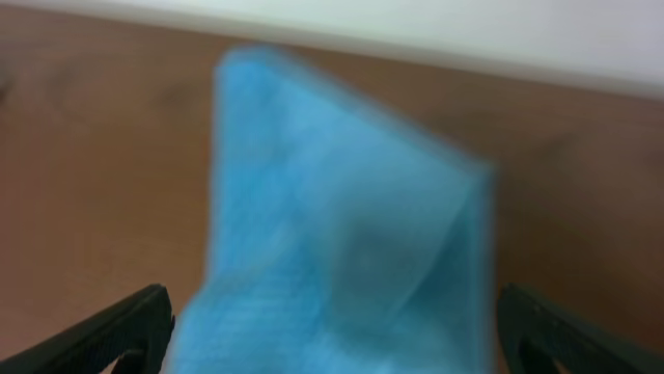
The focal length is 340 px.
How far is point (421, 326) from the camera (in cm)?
21.2
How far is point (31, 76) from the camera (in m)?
0.306
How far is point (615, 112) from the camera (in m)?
0.280
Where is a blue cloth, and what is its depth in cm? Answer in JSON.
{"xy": [344, 291], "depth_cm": 22.2}
